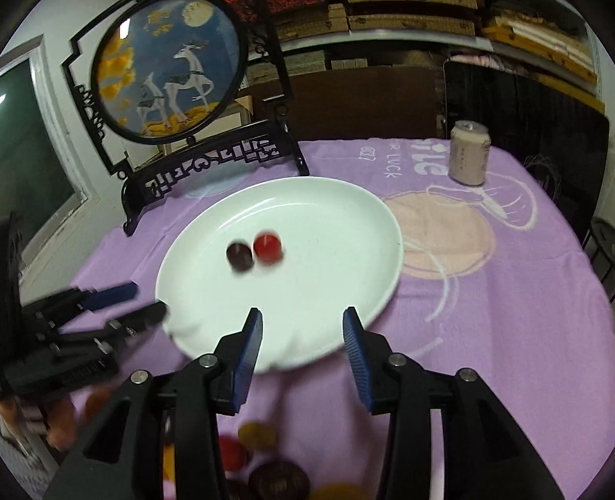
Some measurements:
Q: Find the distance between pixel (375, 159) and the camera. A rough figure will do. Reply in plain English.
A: In this image, the depth of pixel (375, 159) is roughly 40 centimetres.
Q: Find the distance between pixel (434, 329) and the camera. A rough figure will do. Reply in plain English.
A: In this image, the depth of pixel (434, 329) is roughly 17 centimetres.
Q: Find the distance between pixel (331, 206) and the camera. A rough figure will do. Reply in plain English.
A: In this image, the depth of pixel (331, 206) is roughly 29 centimetres.
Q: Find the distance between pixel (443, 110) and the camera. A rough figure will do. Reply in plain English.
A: In this image, the depth of pixel (443, 110) is roughly 77 centimetres.
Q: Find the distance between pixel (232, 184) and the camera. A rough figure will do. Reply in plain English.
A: In this image, the depth of pixel (232, 184) is roughly 44 centimetres.
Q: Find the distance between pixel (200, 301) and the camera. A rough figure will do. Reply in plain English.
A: In this image, the depth of pixel (200, 301) is roughly 23 centimetres.
